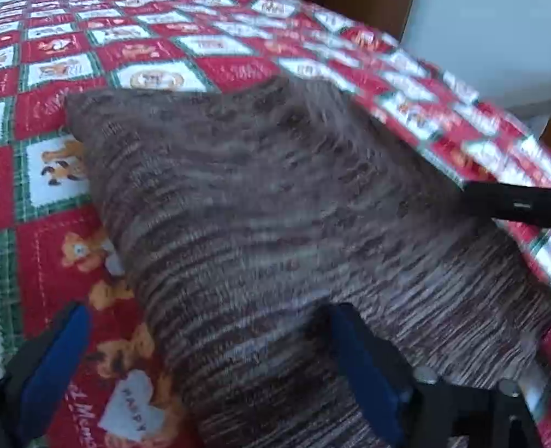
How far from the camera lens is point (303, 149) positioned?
199mm

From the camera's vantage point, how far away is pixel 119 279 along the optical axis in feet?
0.474

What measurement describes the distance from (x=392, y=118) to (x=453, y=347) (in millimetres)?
280

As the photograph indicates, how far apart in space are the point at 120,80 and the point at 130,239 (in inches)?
8.79

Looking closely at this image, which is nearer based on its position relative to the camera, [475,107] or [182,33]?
[182,33]

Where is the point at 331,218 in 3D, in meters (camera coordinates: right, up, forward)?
(0.028, 0.003, 0.162)

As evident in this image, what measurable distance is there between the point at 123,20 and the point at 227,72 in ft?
0.943

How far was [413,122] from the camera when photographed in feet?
1.171

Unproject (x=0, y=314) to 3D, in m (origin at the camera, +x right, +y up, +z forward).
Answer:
(-0.121, -0.043, 0.109)

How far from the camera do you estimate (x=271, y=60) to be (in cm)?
37.1

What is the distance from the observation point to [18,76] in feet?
0.844

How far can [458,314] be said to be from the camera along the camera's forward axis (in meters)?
0.146

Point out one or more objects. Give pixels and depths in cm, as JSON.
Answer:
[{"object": "garment", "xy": [271, 225], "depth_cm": 14.1}]

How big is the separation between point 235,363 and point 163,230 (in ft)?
0.185

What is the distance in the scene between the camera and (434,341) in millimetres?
132

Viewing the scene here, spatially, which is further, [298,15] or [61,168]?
[298,15]

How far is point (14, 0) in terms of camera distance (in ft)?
1.940

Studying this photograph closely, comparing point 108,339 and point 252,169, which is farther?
point 252,169
